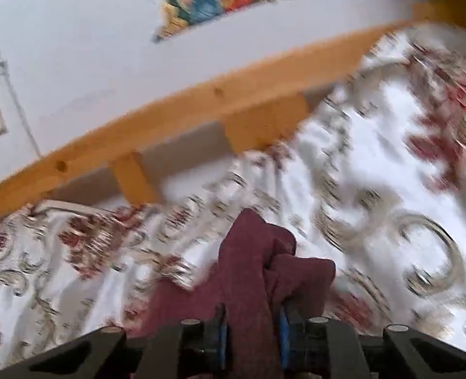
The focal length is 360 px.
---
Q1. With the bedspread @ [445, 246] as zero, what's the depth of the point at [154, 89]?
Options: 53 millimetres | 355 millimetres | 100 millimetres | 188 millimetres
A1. 355 millimetres

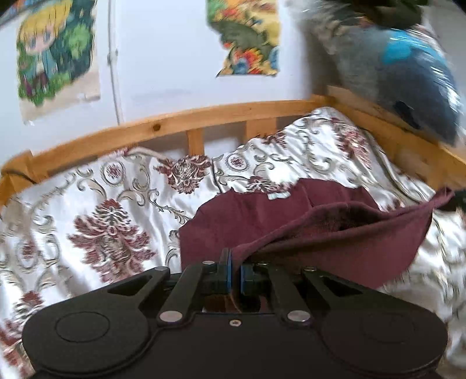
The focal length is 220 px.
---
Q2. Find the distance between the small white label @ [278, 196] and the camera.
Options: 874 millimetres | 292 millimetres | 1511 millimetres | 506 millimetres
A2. 506 millimetres

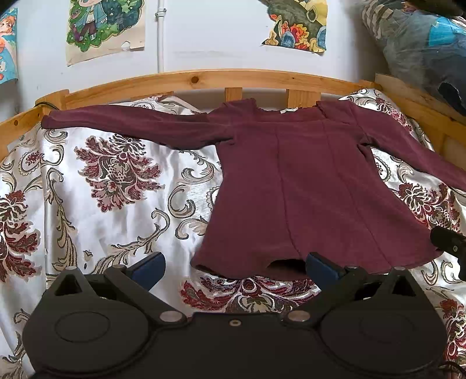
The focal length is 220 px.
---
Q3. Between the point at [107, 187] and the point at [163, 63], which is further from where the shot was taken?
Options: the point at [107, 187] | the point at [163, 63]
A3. the point at [163, 63]

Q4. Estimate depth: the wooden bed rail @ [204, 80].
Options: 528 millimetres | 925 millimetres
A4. 528 millimetres

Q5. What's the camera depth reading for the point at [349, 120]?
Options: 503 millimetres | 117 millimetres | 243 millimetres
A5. 503 millimetres

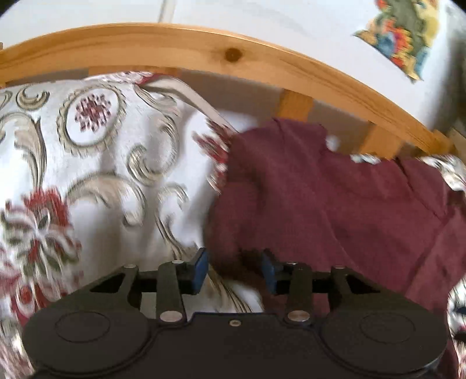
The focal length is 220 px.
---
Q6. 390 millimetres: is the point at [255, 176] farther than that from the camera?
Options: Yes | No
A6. No

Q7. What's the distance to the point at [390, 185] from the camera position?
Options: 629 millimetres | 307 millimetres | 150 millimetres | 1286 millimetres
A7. 307 millimetres

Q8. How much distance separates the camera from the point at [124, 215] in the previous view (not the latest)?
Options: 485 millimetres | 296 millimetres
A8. 296 millimetres

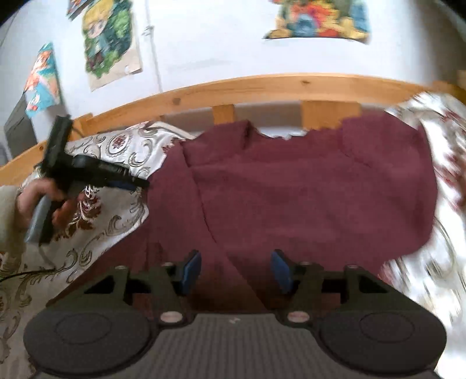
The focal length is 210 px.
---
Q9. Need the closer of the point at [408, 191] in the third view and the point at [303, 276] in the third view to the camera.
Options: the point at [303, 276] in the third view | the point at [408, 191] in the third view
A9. the point at [303, 276] in the third view

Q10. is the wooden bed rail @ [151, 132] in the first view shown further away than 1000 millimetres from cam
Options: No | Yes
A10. No

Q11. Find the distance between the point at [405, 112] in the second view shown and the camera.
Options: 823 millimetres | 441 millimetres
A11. 441 millimetres

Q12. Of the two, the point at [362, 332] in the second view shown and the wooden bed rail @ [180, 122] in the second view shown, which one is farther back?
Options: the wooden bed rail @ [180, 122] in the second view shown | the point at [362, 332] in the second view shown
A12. the wooden bed rail @ [180, 122] in the second view shown

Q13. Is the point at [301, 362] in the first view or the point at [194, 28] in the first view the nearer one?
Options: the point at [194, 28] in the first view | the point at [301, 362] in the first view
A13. the point at [301, 362] in the first view

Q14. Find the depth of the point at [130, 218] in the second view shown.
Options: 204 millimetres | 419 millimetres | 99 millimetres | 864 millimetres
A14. 419 millimetres

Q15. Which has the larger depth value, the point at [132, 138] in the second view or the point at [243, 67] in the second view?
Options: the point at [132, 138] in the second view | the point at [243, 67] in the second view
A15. the point at [243, 67] in the second view

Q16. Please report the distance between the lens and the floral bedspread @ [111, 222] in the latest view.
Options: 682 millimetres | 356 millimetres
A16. 356 millimetres

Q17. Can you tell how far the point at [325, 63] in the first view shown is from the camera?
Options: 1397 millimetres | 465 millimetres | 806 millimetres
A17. 465 millimetres

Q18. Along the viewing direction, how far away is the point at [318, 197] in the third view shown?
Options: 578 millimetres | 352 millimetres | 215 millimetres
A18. 352 millimetres

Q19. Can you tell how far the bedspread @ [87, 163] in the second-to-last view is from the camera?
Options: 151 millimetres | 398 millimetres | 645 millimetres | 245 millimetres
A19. 151 millimetres

